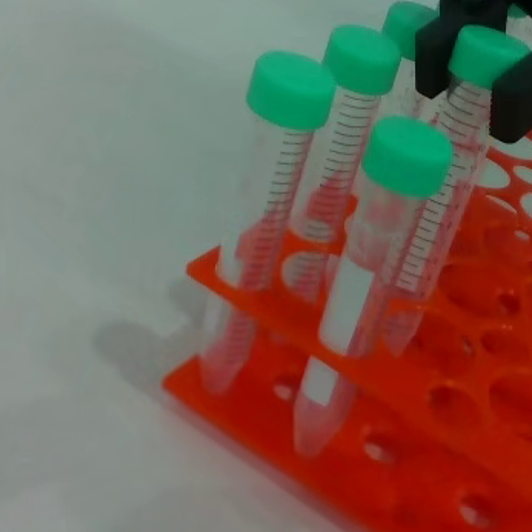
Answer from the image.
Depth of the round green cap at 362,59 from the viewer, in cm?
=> Around 24.7 cm.
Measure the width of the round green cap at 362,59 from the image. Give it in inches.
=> Around 0.8 in.
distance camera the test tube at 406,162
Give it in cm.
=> Around 21.1 cm.
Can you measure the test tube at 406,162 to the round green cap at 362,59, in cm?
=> Around 5.0 cm.
